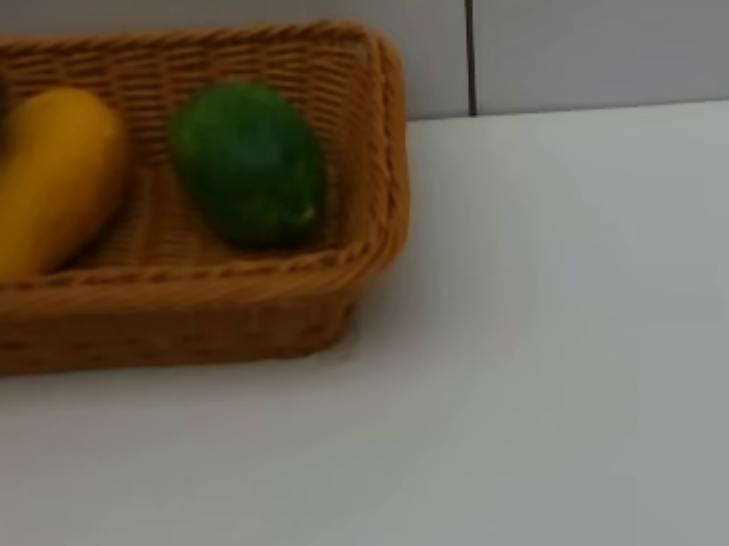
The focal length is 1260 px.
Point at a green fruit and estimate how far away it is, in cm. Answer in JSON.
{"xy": [246, 154], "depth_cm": 55.9}
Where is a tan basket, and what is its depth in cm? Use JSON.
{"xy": [158, 295], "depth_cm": 48.9}
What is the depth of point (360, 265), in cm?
50.5
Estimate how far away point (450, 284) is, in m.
0.584
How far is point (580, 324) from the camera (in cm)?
56.2
